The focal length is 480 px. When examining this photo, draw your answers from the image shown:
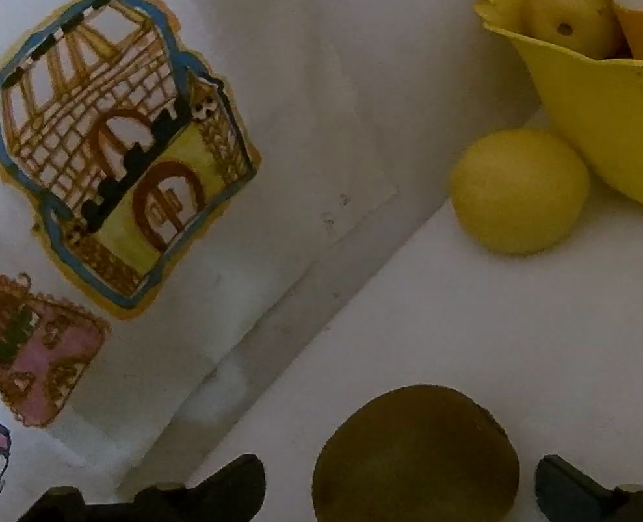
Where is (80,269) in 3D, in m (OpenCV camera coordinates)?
(-0.084, 0.000, 0.156)

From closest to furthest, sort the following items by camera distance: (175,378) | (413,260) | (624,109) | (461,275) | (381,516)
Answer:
1. (381,516)
2. (624,109)
3. (175,378)
4. (461,275)
5. (413,260)

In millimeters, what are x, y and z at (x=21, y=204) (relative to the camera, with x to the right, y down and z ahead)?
(-100, -23, 139)

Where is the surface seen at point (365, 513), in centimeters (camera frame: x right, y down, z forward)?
(1.1, 7.1, 12.4)

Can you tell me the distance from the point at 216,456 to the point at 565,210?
0.627 ft

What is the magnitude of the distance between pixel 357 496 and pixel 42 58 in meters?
0.170

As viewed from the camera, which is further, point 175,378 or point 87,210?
point 175,378

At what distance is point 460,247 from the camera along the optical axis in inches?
9.16

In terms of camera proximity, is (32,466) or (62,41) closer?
(62,41)

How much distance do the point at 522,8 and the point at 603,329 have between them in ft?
0.530

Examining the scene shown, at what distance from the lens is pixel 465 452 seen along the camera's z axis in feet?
0.399

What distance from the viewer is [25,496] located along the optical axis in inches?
6.16

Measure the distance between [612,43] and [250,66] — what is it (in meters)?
0.163

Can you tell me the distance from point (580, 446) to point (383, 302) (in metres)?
0.115

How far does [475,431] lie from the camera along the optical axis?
0.415 ft

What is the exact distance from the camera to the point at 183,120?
166 millimetres

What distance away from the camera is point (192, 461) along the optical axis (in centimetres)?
20.8

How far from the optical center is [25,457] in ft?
0.505

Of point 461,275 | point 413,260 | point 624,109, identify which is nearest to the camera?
point 624,109

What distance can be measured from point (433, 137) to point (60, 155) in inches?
6.90

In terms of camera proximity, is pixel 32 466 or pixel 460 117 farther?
pixel 460 117

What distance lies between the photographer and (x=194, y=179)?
17.5 cm

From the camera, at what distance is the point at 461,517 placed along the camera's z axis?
0.117 meters
